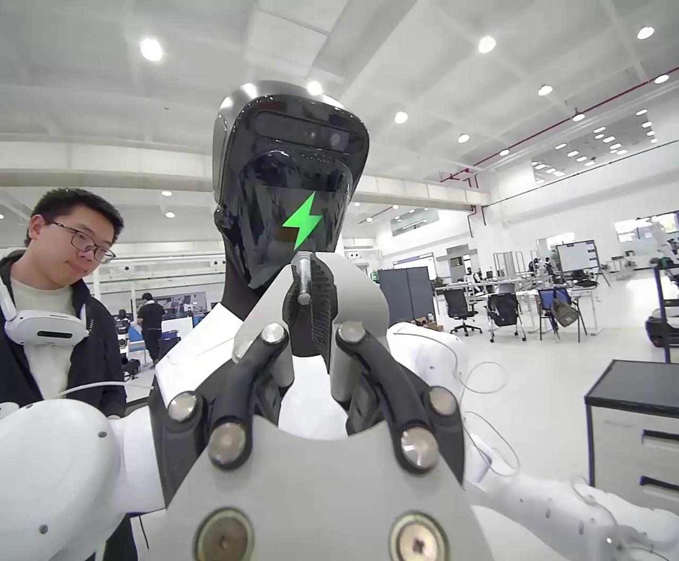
The distance between the lens and the spot at pixel [541, 39] is 3.15 m.
Of the threaded metal bolt @ [304, 273] and the spot at pixel [92, 40], the one sitting further away is the spot at pixel [92, 40].
The spot at pixel [236, 299] is at a depth of 0.30 m.
Between the spot at pixel [131, 125] and the spot at pixel [439, 394], the one more in the foreground is the spot at pixel [439, 394].
Along the camera's viewing axis, the spot at pixel [356, 348] is 0.08 m out.
The depth at the spot at pixel [182, 39] is 2.54 m.
